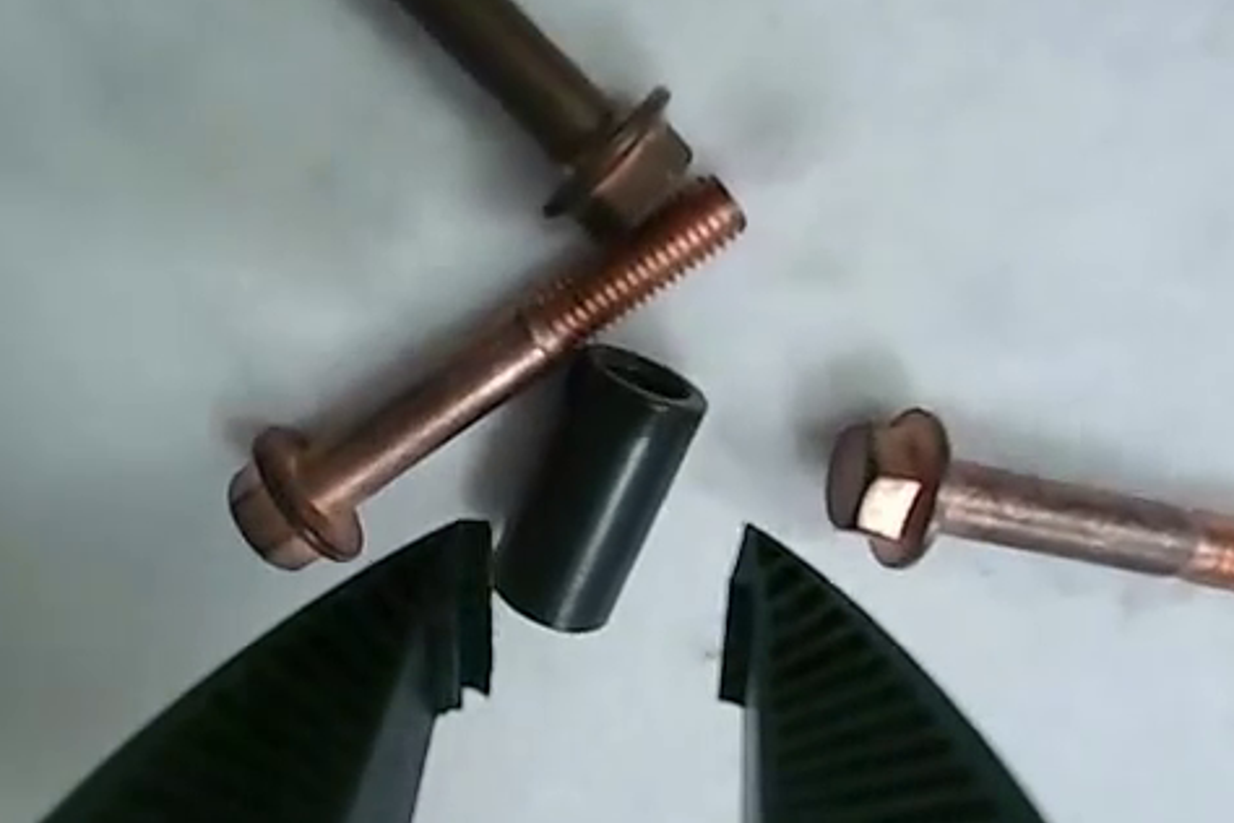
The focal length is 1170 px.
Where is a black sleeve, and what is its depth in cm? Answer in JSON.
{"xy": [600, 480], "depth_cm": 14.2}
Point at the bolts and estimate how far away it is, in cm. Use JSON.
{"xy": [462, 386], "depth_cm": 14.4}
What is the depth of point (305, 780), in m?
0.092
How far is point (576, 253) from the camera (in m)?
0.148
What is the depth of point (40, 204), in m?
0.149
